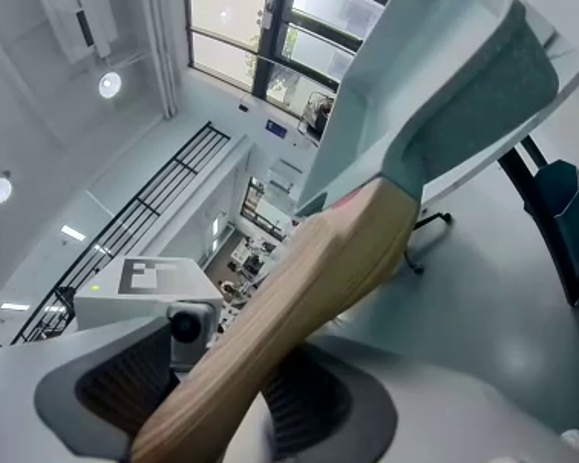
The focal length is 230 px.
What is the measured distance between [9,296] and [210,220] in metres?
4.903

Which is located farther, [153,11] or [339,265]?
[153,11]

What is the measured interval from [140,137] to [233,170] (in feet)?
7.210

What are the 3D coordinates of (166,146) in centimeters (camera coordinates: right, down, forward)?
(-250.6, -179.6, 413.9)

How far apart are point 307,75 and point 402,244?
3.908 m

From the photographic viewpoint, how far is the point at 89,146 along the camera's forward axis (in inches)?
132.64

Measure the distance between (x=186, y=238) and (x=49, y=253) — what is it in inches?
115.87

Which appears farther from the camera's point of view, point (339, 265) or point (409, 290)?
point (409, 290)

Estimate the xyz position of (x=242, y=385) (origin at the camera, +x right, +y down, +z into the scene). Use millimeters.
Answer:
(-12, 49, 67)

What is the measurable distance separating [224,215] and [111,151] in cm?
325.1

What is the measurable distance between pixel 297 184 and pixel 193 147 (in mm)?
2350

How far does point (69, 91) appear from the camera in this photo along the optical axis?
232.8cm

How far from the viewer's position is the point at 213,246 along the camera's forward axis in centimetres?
610.0

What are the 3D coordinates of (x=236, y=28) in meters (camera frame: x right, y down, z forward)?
(-0.625, -3.248, 2.868)

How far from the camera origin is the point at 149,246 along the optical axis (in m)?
3.595

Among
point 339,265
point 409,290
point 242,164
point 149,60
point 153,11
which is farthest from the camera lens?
point 242,164

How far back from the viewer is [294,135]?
4059 mm

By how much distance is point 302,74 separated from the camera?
125.35 inches

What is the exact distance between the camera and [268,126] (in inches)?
161.79

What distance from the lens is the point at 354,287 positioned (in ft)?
0.259

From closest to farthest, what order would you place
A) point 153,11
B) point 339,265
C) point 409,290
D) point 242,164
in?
1. point 339,265
2. point 409,290
3. point 153,11
4. point 242,164

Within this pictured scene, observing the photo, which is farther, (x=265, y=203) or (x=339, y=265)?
(x=265, y=203)

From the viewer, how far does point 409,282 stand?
159.4 cm
